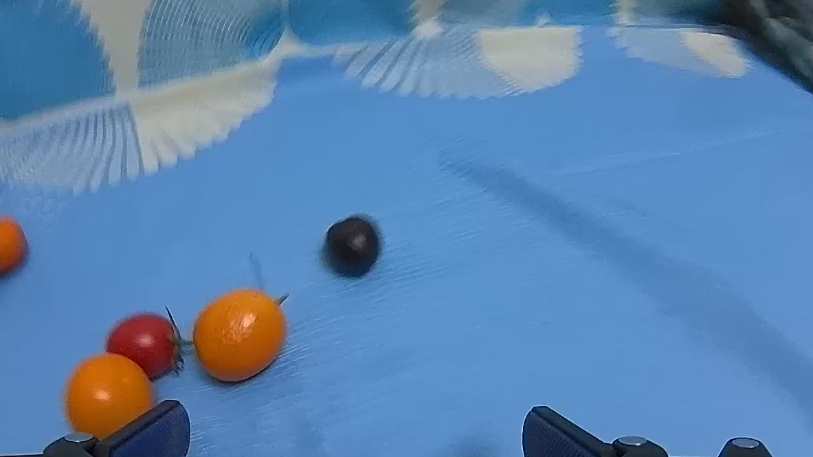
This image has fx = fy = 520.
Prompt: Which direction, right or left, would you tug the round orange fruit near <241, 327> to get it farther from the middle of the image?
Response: Left.

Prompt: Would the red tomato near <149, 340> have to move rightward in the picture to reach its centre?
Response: Yes.

